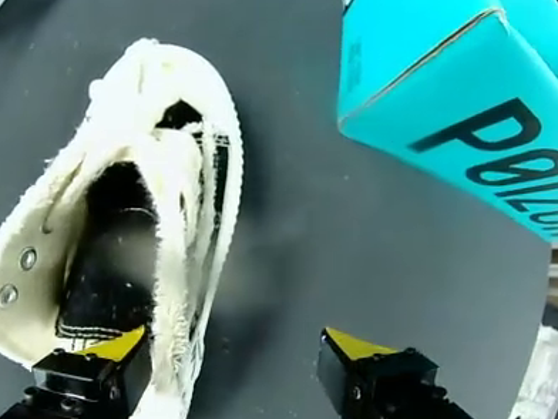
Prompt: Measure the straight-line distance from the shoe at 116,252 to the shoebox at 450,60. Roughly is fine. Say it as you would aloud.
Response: seventeen centimetres

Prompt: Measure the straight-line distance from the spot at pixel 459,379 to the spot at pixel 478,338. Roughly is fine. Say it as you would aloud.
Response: five centimetres

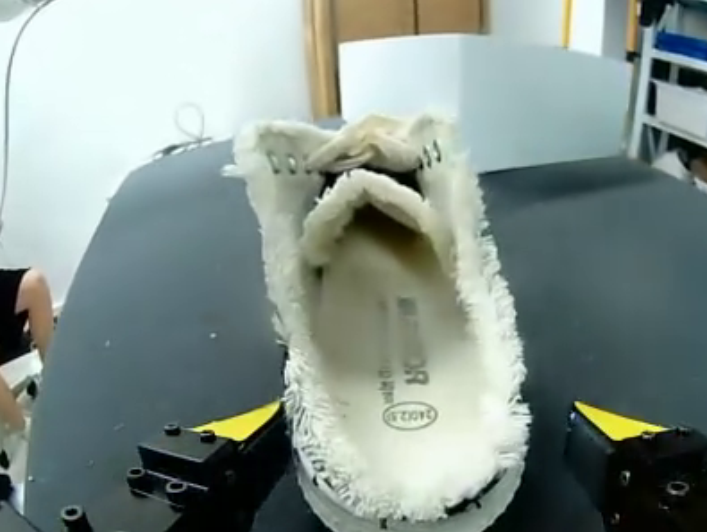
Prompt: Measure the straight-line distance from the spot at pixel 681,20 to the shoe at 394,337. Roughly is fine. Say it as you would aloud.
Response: two hundred seventy-nine centimetres

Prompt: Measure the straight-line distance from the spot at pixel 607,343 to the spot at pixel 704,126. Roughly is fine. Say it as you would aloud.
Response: two hundred thirteen centimetres

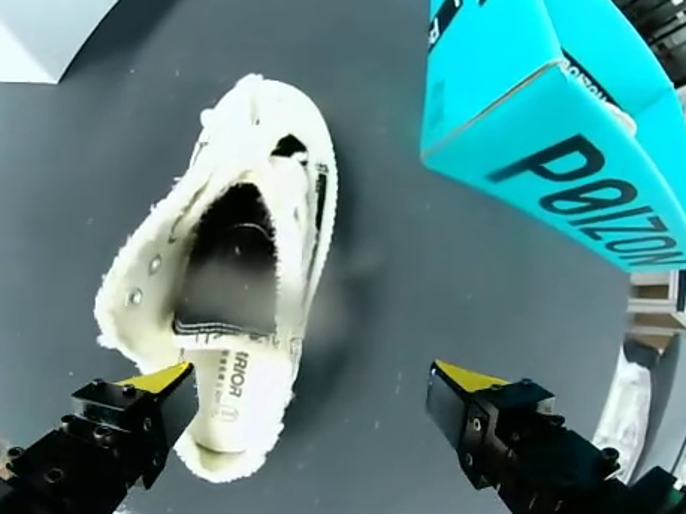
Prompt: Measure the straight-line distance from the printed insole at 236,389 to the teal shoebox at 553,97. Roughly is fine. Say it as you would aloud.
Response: twenty-five centimetres

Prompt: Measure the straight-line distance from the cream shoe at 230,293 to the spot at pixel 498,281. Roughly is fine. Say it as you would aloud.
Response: twenty-three centimetres

